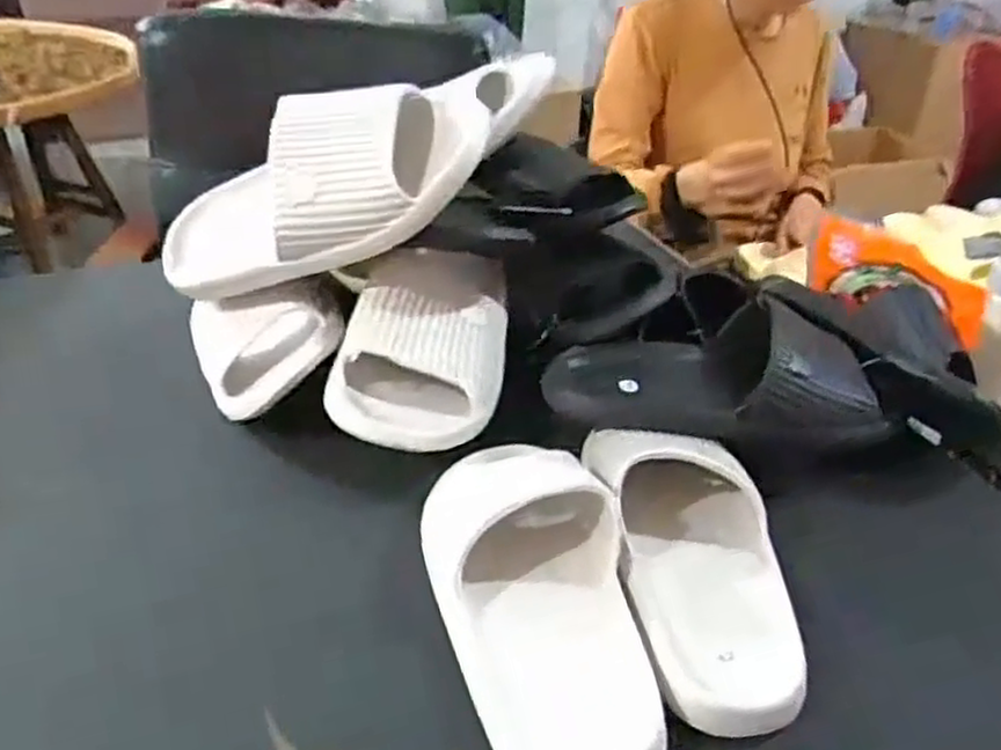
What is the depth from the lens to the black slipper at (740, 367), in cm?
62.6
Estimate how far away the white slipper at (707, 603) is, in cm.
51.0
